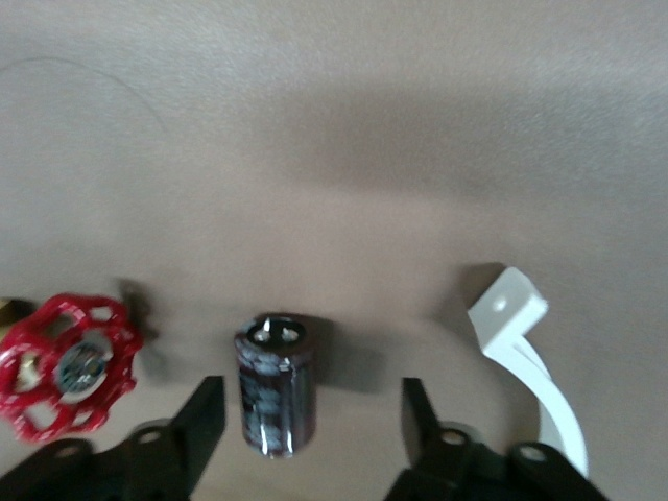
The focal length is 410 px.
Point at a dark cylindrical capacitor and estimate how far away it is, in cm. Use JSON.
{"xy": [273, 385], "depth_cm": 13.3}
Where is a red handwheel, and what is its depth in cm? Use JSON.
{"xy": [68, 365], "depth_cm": 13.3}
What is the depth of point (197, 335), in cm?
16.7
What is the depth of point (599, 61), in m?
0.124
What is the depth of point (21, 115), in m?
0.140
